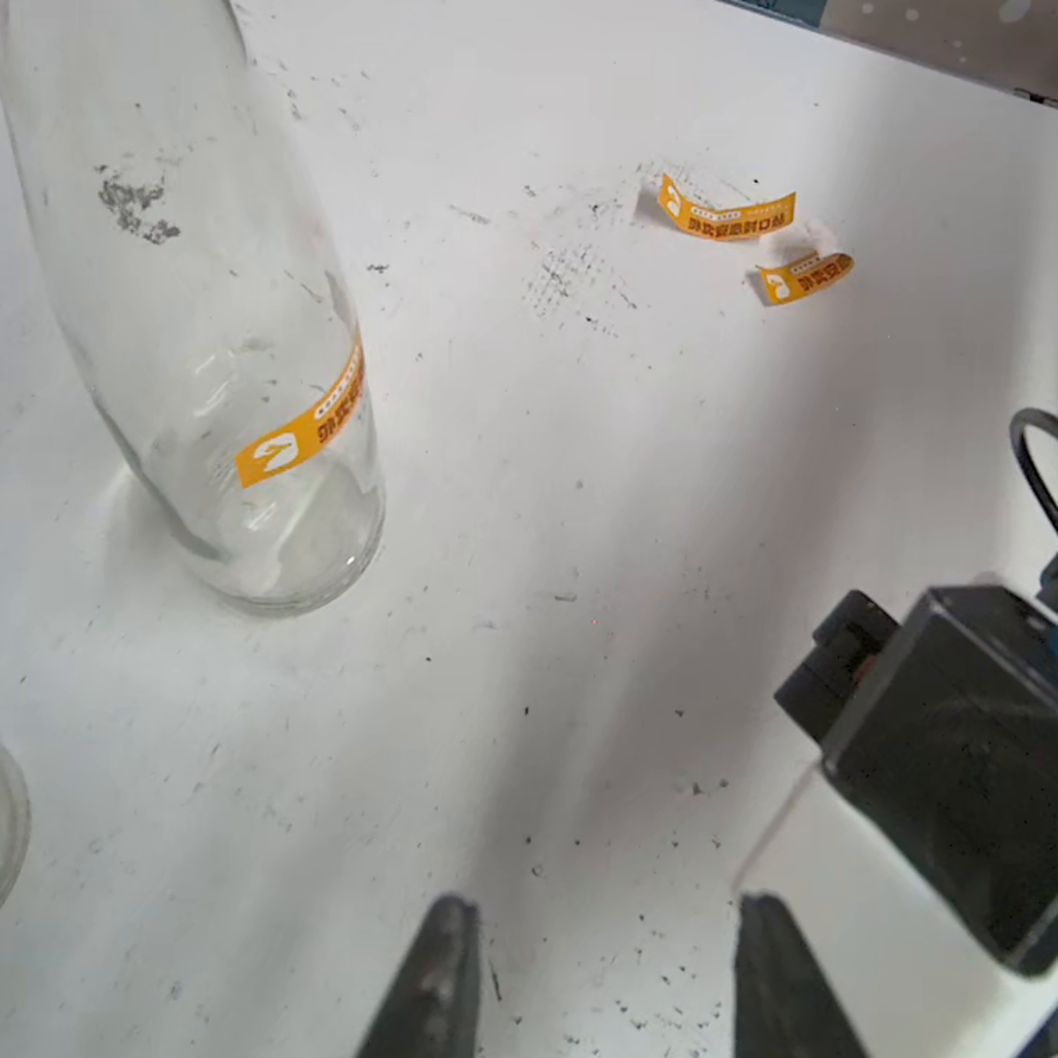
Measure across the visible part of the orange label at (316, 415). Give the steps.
Real span ≈ 4.6 cm
Edge pixels: (243, 487), (364, 370)
Apparent span = √((364 − 243)² + (487 − 370)²) = 168 px
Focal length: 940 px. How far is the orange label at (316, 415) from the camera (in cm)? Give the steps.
Distance = focal length × real span ÷ apparent span = 940 × 4.6 ÷ 168 = 25.7 cm
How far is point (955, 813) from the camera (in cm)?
10.1
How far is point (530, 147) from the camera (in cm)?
49.4
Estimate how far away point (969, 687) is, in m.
0.102
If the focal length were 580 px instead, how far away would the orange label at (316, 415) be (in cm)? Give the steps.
Distance = focal length × real span ÷ apparent span = 580 × 4.6 ÷ 168 = 15.9 cm
